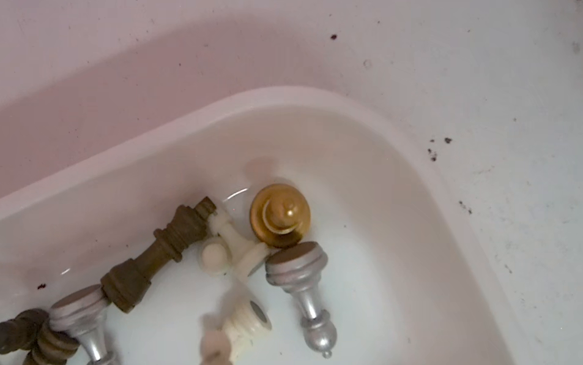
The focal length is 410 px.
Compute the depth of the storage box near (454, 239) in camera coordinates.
Roughly 12.8 cm from the viewpoint.
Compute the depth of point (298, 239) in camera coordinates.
Roughly 17.1 cm from the viewpoint.
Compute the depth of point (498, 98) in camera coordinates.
Roughly 20.5 cm from the viewpoint.
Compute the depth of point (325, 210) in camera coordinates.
Roughly 18.3 cm from the viewpoint.
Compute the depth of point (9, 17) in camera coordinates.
Roughly 18.5 cm from the viewpoint.
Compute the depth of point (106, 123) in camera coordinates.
Roughly 18.2 cm from the viewpoint.
